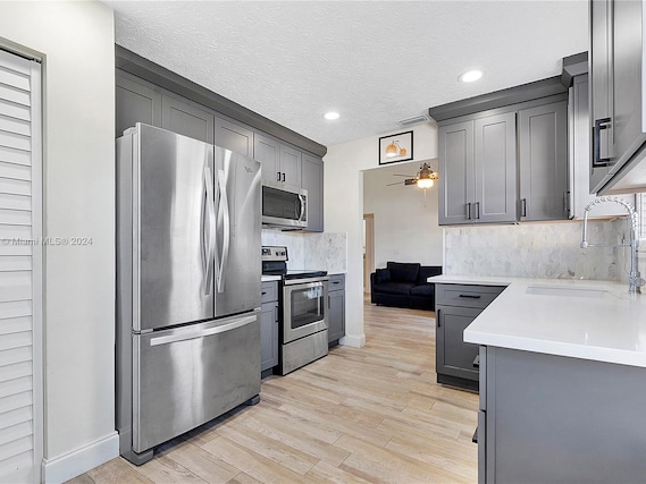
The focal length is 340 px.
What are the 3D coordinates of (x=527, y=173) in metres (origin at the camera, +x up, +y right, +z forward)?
(0.57, 1.69, 2.86)

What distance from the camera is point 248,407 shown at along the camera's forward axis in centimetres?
243

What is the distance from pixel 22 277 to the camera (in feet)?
5.01

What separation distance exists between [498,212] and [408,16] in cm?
180

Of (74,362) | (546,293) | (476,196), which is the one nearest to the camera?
(74,362)

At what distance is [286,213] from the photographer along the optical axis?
135 inches

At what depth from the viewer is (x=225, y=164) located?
2.21 m

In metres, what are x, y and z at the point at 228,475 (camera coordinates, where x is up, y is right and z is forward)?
(-1.19, -0.48, 1.69)

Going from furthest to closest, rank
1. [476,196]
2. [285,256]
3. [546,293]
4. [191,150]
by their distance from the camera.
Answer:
1. [285,256]
2. [476,196]
3. [546,293]
4. [191,150]

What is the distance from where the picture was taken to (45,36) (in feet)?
5.11

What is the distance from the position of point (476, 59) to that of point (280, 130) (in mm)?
1887

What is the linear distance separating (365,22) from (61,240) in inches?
78.3

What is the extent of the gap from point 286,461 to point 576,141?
2874mm

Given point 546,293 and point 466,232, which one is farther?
point 466,232

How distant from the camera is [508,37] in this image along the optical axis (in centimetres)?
208

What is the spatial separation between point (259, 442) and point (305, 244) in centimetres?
262

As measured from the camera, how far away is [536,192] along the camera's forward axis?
9.25 feet

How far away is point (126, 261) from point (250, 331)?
0.99 metres

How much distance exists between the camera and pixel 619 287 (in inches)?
87.9

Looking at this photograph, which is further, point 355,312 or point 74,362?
point 355,312

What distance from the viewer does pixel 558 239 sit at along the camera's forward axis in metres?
3.02

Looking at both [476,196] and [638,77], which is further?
[476,196]

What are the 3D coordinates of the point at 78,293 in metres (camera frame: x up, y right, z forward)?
(-0.26, -1.25, 1.66)
